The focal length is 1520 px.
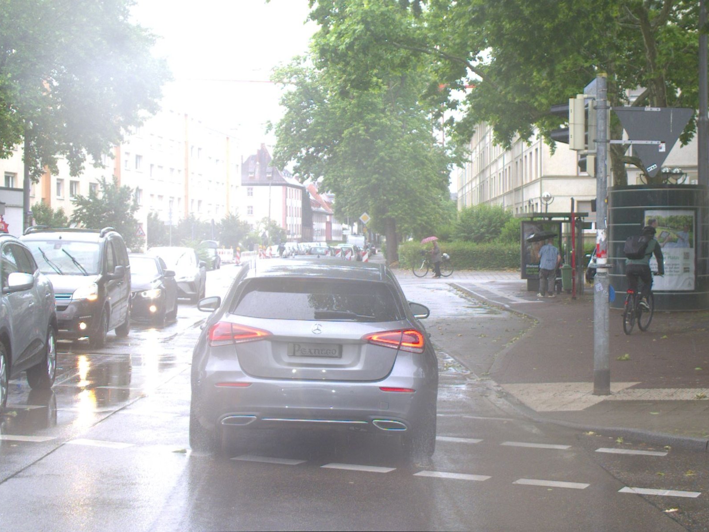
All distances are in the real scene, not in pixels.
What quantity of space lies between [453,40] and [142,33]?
18748 millimetres

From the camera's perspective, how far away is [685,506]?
968 cm

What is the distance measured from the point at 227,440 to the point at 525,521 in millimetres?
2058

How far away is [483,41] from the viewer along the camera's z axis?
140ft

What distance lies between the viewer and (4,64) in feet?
197

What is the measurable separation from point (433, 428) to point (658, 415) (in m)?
5.42

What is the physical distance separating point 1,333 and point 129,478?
9.73 feet

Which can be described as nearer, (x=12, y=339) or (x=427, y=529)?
(x=427, y=529)

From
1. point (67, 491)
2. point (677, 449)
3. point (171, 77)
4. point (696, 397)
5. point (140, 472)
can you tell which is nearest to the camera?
point (67, 491)

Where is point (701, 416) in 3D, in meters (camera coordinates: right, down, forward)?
(3.32, 1.43, 14.59)

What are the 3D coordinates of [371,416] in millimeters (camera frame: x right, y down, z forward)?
(114, 996, 10118)

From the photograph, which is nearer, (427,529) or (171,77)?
(427,529)

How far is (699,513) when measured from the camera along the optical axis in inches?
366

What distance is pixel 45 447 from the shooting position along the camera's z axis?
11421 millimetres

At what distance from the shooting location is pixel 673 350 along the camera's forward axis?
22.5 m

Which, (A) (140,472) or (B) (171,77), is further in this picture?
(B) (171,77)

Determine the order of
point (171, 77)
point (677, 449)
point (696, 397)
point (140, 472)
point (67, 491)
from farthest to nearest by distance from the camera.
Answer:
point (171, 77), point (696, 397), point (677, 449), point (140, 472), point (67, 491)

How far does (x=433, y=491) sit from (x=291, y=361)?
128 centimetres

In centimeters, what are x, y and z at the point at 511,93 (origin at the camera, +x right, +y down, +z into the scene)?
(441, -479, 4261)

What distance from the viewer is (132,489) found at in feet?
32.2

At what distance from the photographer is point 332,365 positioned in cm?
1018

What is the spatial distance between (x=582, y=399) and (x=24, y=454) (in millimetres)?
7269

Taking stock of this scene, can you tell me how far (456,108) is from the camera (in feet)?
151
